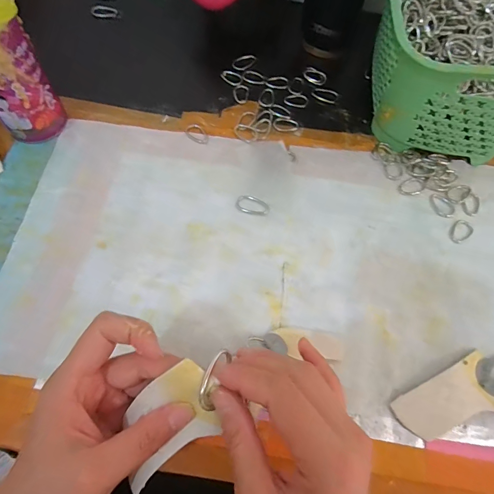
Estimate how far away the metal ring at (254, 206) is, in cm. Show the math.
Edge pixels: (235, 201), (269, 210)
Physical size ≈ 3.5 cm
Size in the image = √((269 − 235)² + (210 − 201)²) = 35 px
Focal length ≈ 360 px
Depth = focal length × physical size / size in the image = 360 × 3.5 / 35 = 36.0 cm
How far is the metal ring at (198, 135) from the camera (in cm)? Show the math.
Edge pixels: (186, 128), (207, 142)
Physical size ≈ 2.9 cm
Size in the image = √((207 − 186)² + (142 − 128)²) = 25 px
Depth = focal length × physical size / size in the image = 360 × 2.9 / 25 = 41.8 cm
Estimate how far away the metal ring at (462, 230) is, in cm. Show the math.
Edge pixels: (450, 239), (469, 223)
Physical size ≈ 2.6 cm
Size in the image = √((469 − 450)² + (239 − 223)²) = 25 px
Depth = focal length × physical size / size in the image = 360 × 2.6 / 25 = 37.4 cm
